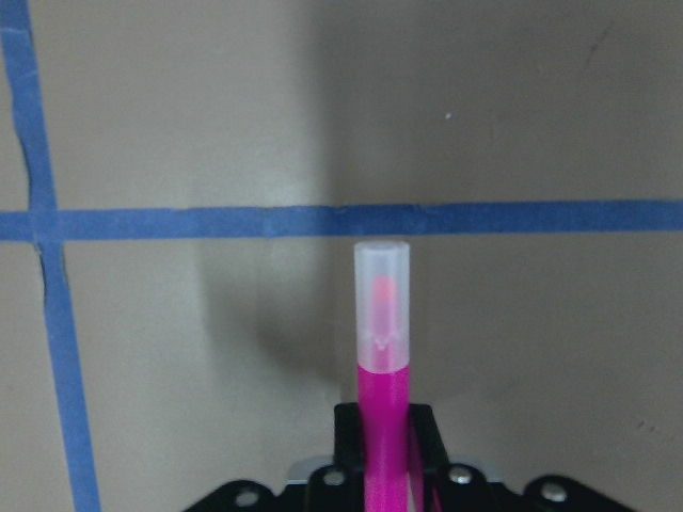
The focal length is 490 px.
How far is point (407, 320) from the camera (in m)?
0.15
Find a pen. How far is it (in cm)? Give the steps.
Location: (382, 272)
Edges: (358, 376), (408, 376)
Size in pixels = 408 − 358 = 50 px
Physical size ≈ 1.5 cm
Depth = focal length × physical size ÷ size in pixels = 490 × 1.5 ÷ 50 = 14.7 cm
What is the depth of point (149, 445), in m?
0.18
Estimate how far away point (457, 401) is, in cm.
17.2
